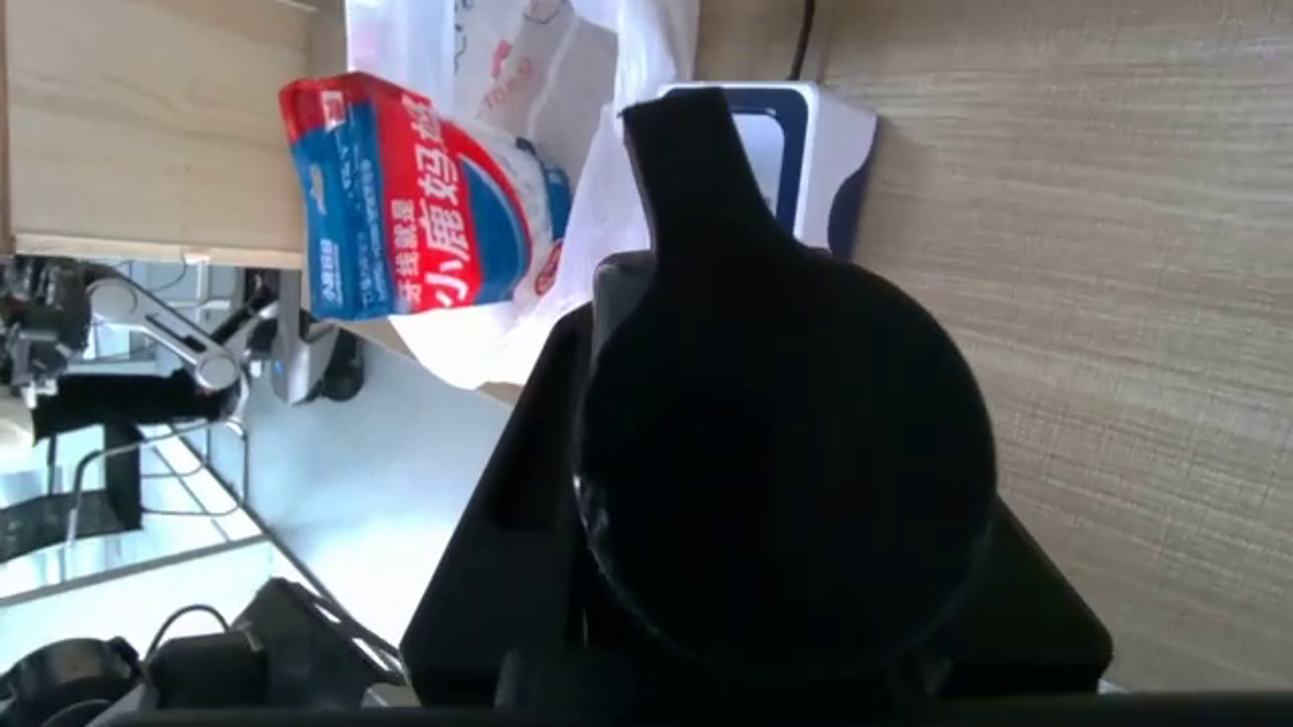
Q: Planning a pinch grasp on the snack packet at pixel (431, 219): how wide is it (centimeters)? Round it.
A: around 17 cm
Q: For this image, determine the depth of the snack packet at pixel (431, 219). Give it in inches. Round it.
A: around 16 in
